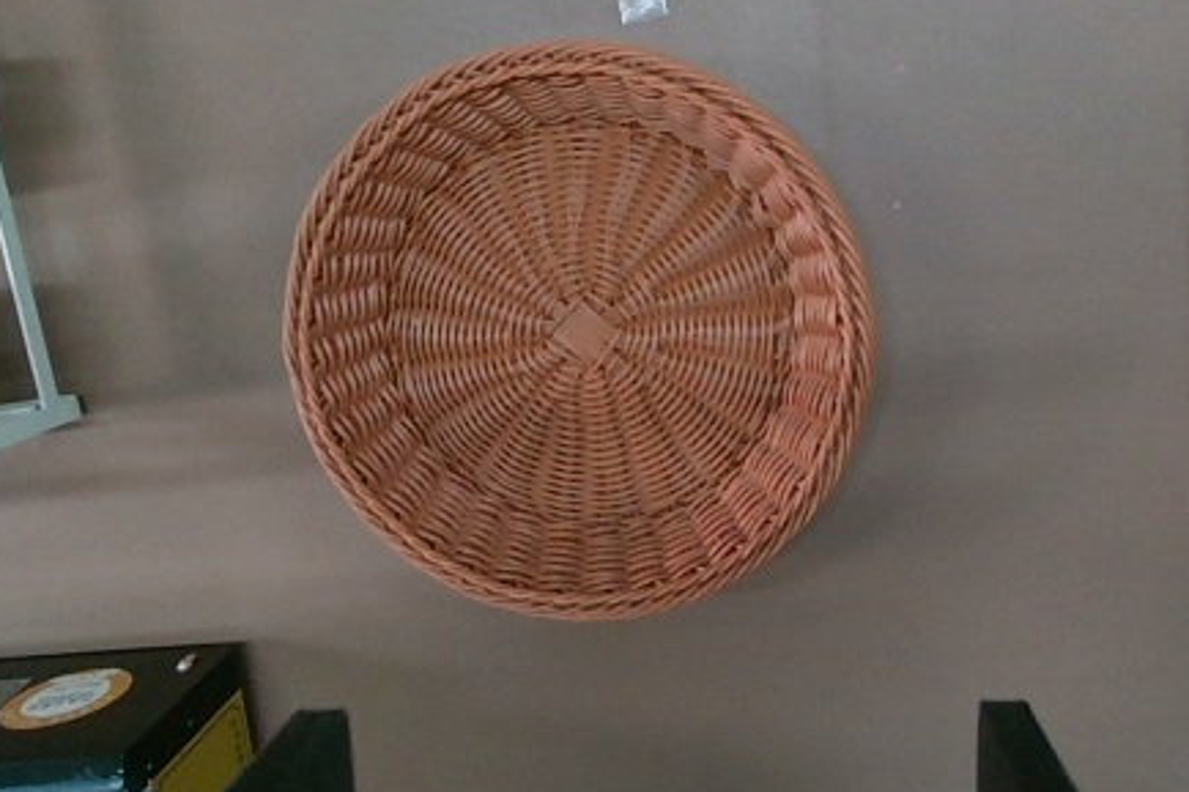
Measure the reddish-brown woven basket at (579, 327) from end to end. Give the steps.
Actual size ≈ 29.4 cm
Edge pixels: (286, 330), (872, 330)
Size in pixels = 872 - 286 = 586 px
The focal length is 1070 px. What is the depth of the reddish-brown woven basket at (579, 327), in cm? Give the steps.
Depth = focal length × actual size / size in pixels = 1070 × 29.4 / 586 = 53.7 cm
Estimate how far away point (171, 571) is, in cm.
61.1
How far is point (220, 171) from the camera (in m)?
0.576
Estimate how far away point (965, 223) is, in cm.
57.4
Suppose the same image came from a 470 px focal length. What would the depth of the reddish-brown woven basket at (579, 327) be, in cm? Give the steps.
Depth = focal length × actual size / size in pixels = 470 × 29.4 / 586 = 23.6 cm
